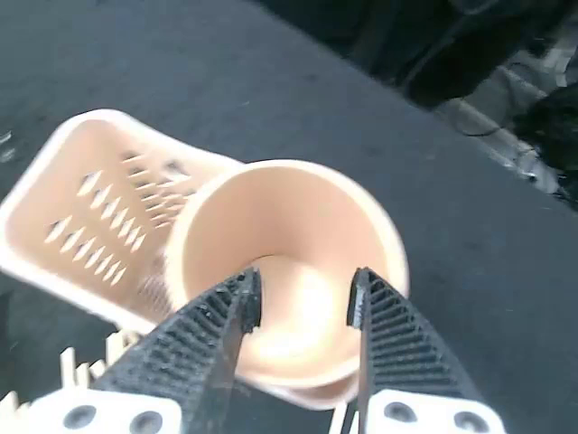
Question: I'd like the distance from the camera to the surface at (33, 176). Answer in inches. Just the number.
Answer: 6.9

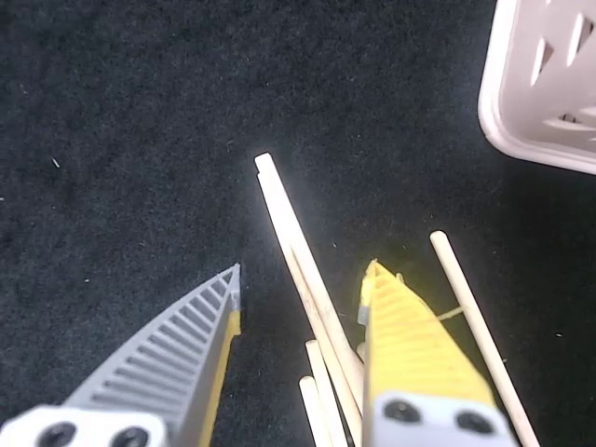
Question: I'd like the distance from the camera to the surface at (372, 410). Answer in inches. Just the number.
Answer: 2.9

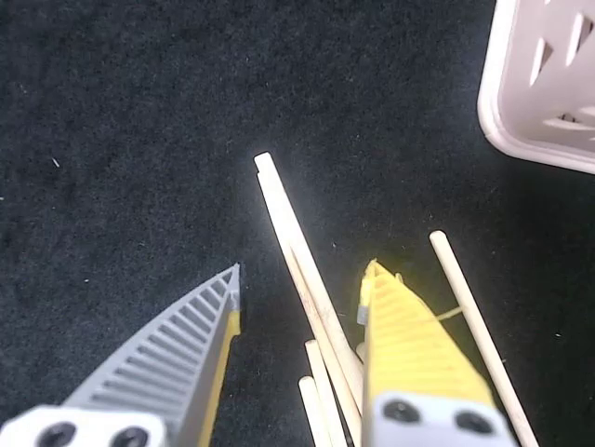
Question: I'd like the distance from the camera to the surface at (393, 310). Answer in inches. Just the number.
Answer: 4.2

